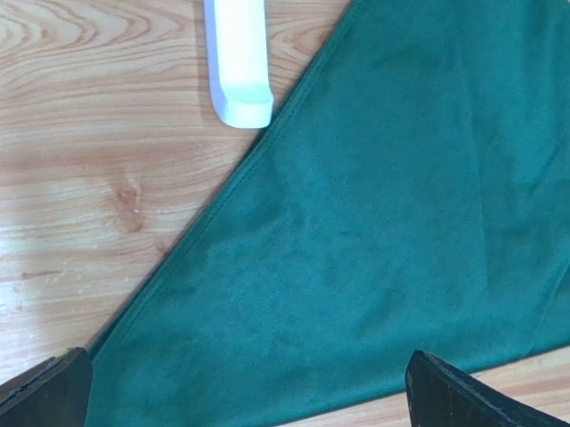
<question>Along the direction of approach, how far does the cloth at (470, 211) lie ahead of the tips (millimetres)?</question>
<answer>215 millimeters</answer>
<question>How far left or right of the fingertips is the cloth at (470, 211) (millimetres)?</question>
<answer>151 millimeters to the right</answer>
